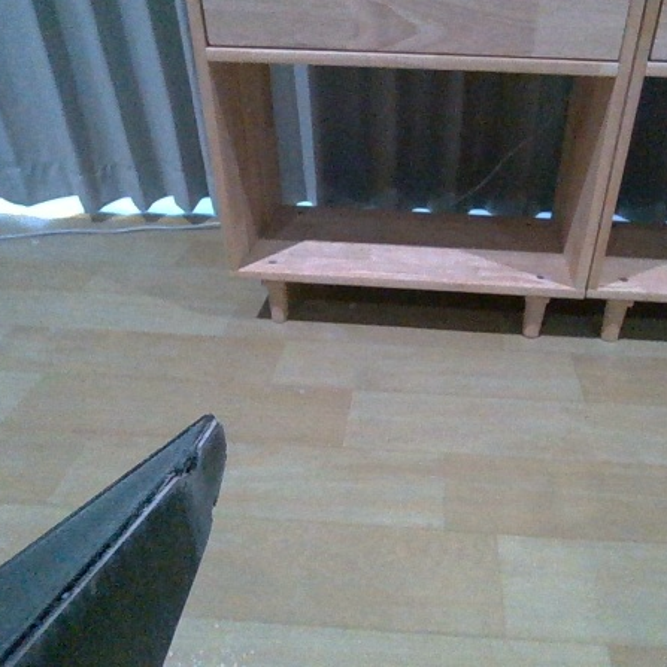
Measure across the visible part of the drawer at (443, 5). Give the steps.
Actual size: about 56.9 cm
Edge pixels: (203, 5), (627, 5)
Size in pixels = 627 - 203 = 424 px
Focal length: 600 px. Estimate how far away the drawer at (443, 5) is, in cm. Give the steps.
Depth = focal length * actual size / size in pixels = 600 * 56.9 / 424 = 80.5 cm
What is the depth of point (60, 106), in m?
1.263
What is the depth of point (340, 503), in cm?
76.7
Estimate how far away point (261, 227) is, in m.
1.139
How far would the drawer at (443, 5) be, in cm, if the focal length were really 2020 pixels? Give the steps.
Depth = focal length * actual size / size in pixels = 2020 * 56.9 / 424 = 271.1 cm
